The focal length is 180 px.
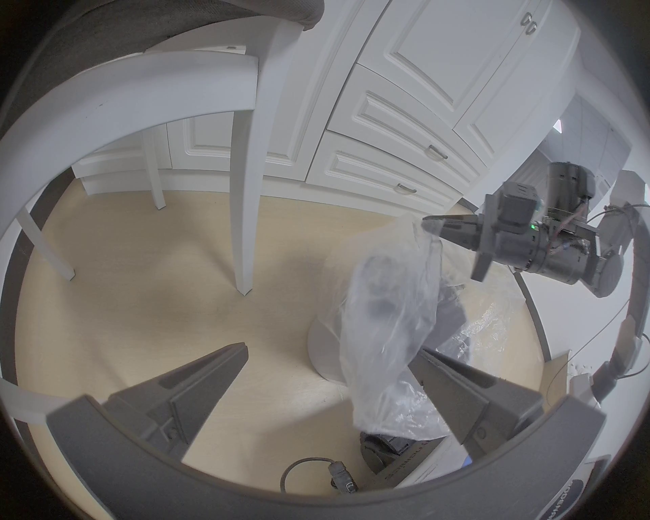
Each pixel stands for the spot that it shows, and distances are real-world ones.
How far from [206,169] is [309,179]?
312 millimetres

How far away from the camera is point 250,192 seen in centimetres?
16.5

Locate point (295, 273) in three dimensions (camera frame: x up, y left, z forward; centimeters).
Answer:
(-3.2, 7.5, 44.3)

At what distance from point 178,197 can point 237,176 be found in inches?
18.31

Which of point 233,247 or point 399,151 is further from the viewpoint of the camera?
point 399,151

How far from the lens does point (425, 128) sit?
41.1cm

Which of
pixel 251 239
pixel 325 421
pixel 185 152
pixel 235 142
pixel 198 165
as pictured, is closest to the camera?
pixel 235 142

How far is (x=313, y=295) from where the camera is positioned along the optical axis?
1.404 ft

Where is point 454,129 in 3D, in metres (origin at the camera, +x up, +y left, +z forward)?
(0.445, -0.438, 0.417)

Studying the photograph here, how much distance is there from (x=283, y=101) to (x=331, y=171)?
25.2 cm

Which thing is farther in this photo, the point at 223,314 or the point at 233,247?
the point at 223,314

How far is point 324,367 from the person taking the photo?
33.3 centimetres

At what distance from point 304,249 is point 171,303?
35.7 centimetres

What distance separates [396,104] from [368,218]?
1.410 ft

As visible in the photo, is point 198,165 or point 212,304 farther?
point 198,165

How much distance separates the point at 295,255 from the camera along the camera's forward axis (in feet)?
1.547

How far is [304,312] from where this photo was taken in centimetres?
39.3

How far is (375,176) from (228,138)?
0.472 meters

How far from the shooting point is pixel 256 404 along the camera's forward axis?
25.5cm

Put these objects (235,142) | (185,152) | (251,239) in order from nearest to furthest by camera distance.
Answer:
(235,142) < (251,239) < (185,152)

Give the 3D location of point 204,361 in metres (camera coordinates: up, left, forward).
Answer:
(-0.045, 0.054, 0.062)

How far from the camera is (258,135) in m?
0.121

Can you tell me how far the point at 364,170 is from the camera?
535mm
